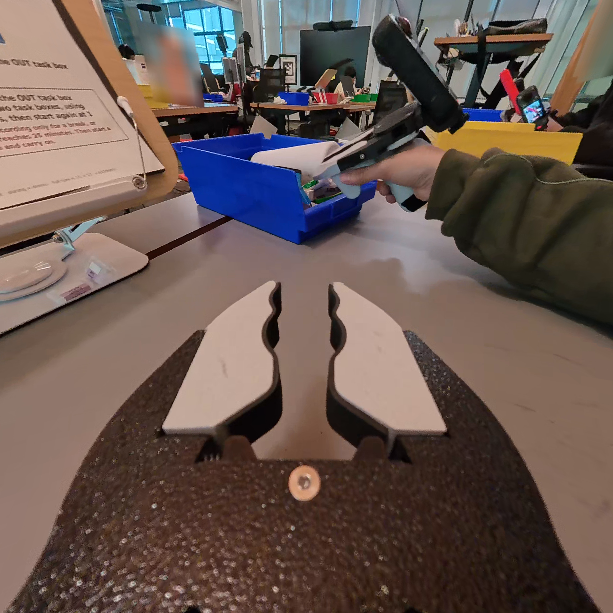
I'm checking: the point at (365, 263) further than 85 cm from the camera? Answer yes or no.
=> No
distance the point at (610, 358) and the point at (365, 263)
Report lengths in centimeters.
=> 24.5
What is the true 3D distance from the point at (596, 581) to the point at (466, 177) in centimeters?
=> 30.8
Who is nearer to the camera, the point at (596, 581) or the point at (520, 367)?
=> point at (596, 581)
